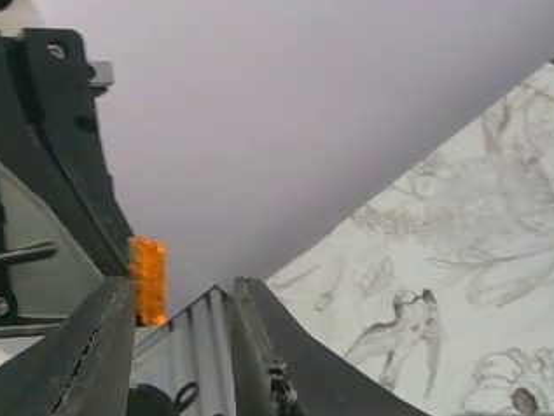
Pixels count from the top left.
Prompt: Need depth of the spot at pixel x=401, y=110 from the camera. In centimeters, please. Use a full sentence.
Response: The spot at pixel x=401, y=110 sits 75 cm from the camera.

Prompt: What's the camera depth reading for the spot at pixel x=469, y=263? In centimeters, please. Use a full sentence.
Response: By my estimate, the spot at pixel x=469, y=263 is 59 cm from the camera.

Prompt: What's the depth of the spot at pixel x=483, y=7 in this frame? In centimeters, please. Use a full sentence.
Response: From the viewpoint of this photo, the spot at pixel x=483, y=7 is 72 cm away.

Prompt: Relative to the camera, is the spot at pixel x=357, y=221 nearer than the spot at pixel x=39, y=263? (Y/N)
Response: N

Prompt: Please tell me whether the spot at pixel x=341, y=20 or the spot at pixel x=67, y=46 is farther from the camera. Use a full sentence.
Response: When the spot at pixel x=341, y=20 and the spot at pixel x=67, y=46 are compared by camera distance, the farther is the spot at pixel x=341, y=20.

